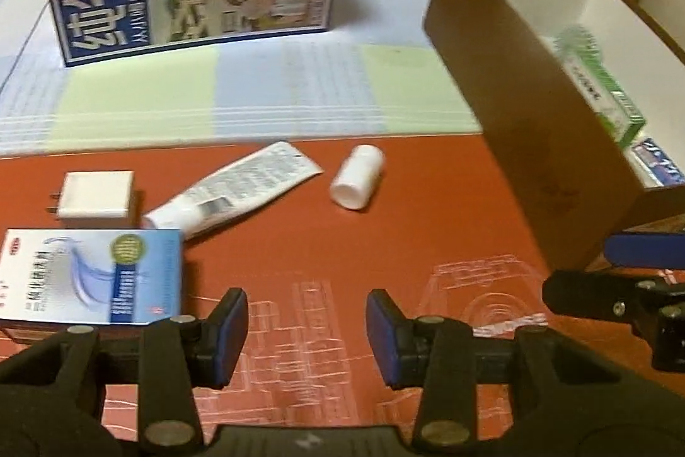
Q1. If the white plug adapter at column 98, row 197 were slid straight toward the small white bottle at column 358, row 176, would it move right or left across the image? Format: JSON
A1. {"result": "right"}

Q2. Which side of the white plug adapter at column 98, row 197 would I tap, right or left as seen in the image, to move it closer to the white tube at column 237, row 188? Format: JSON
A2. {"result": "left"}

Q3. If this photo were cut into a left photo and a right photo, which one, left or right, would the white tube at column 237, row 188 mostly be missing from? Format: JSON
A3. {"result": "right"}

